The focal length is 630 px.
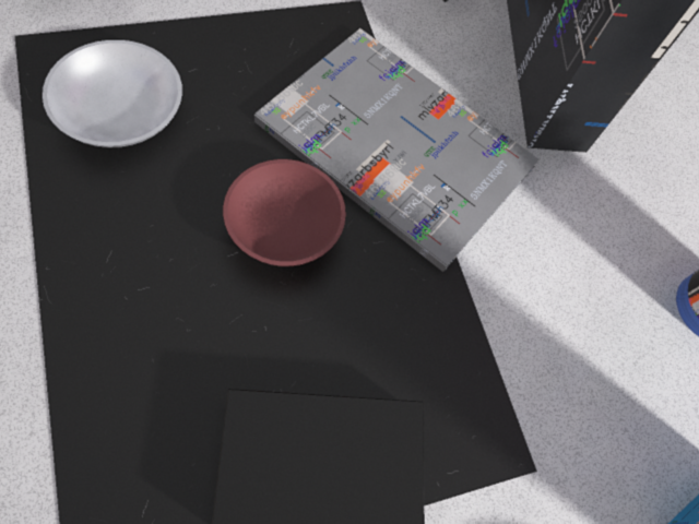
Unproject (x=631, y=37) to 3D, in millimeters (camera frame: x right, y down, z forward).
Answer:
(185, -147, 412)

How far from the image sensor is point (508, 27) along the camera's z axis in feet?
1.907

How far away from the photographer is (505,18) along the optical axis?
0.586 m

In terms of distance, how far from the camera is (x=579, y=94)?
0.463 metres

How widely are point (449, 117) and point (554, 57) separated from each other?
0.297ft

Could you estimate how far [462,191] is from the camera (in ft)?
1.591

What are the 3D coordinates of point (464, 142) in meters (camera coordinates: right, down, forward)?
(0.092, -0.096, 0.505)

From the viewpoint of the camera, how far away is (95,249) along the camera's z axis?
43.9 centimetres

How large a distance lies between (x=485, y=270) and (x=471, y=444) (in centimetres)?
13.0

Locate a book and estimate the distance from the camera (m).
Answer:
(399, 146), 0.495 m

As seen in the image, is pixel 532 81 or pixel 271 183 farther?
pixel 532 81

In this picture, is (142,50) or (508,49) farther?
(508,49)

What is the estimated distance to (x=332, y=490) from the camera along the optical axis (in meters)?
0.363

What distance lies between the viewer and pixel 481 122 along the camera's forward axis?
51.6cm

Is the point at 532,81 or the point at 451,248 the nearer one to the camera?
the point at 451,248

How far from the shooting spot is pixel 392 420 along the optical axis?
1.258 feet

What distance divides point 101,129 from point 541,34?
352 millimetres

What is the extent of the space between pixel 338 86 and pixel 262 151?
84 millimetres

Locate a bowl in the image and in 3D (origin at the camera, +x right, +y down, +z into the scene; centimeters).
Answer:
(284, 212), at (-4.8, -3.6, 46.5)
